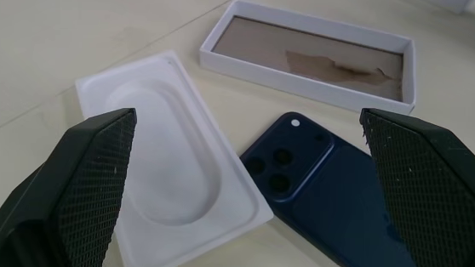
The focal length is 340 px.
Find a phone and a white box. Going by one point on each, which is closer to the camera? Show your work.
Phone: at (317, 182), depth ≈ 20.7 cm
White box: at (357, 37), depth ≈ 30.8 cm
Depths: 20.7 < 30.8
Closer: phone
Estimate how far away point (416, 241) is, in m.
0.074
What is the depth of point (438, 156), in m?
0.068
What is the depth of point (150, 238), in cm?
18.1
